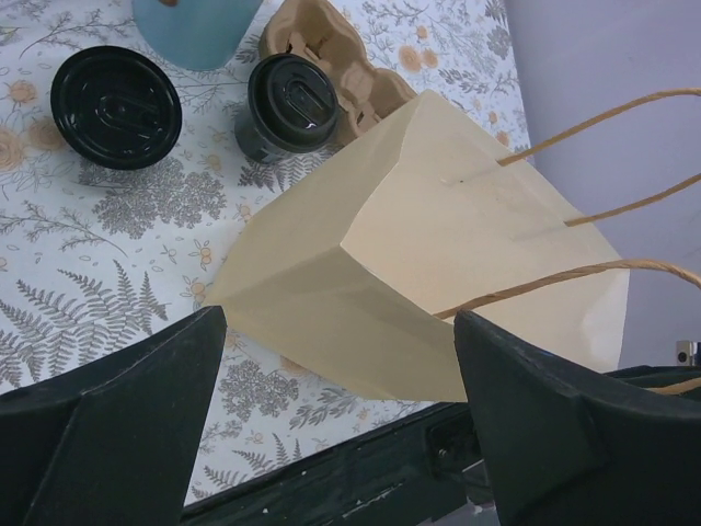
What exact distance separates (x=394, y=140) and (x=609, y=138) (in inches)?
23.36

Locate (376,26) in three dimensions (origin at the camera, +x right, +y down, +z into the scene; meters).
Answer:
(0.046, -0.324, 0.576)

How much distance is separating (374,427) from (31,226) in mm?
403

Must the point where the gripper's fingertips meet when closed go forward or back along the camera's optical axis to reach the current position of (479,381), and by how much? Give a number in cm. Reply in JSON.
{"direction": "back", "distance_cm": 2.6}

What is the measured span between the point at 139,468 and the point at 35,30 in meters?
0.44

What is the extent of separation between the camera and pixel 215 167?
44.2 centimetres

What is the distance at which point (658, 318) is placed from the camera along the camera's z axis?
2.141 ft

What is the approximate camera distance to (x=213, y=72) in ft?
1.48

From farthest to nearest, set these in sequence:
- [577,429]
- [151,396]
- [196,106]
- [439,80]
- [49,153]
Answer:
[439,80], [196,106], [49,153], [151,396], [577,429]

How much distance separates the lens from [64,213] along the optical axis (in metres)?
0.37

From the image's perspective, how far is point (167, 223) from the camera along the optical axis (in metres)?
0.41

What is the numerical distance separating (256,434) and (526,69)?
74.7 cm

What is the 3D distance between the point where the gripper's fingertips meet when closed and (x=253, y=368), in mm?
316

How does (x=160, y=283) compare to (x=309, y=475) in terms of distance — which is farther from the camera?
(x=309, y=475)

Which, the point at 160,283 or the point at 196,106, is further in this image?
the point at 196,106

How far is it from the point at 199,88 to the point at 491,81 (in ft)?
1.56

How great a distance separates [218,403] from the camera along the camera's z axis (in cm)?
41.9

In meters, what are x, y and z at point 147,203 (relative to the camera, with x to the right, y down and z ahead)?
(-0.184, -0.060, 0.404)

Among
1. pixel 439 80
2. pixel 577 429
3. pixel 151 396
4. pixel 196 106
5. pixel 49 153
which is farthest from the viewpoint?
pixel 439 80

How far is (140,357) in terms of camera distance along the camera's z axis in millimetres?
95

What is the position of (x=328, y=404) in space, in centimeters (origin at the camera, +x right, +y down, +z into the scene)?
(-1.5, 15.4, 48.0)

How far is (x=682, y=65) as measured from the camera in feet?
1.91

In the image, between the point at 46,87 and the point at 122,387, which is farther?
the point at 46,87

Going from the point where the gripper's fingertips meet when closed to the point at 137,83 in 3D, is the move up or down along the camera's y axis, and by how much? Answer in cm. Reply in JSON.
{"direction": "up", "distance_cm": 16.0}

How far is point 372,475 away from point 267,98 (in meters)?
0.42

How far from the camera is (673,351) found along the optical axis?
0.65 meters

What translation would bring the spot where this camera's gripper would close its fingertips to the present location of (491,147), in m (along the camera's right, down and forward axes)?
(0.098, -0.096, 0.128)
